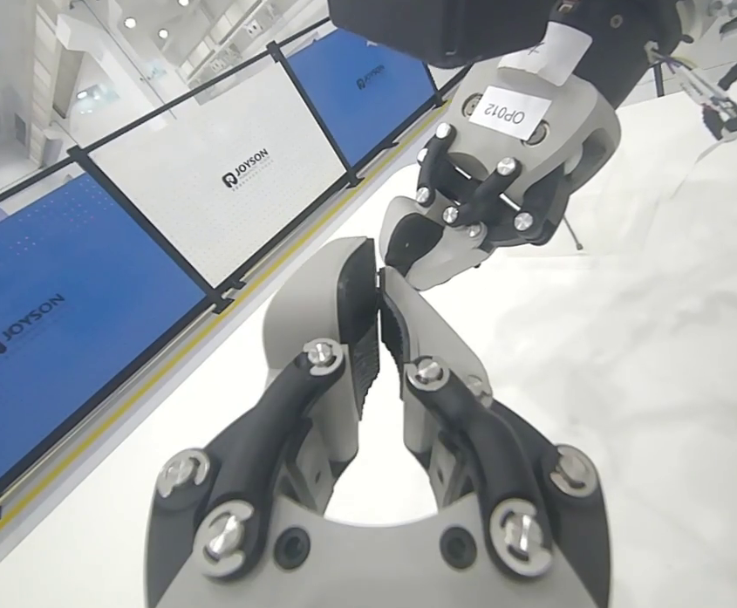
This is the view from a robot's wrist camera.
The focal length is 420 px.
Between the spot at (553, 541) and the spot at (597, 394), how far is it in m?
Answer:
0.2
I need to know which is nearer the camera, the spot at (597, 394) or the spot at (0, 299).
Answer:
spot at (597, 394)
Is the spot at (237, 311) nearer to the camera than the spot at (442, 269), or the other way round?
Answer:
spot at (442, 269)
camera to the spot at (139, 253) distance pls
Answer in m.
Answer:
2.4
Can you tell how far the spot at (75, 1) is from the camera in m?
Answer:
3.8
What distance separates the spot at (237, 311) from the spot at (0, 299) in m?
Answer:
1.2
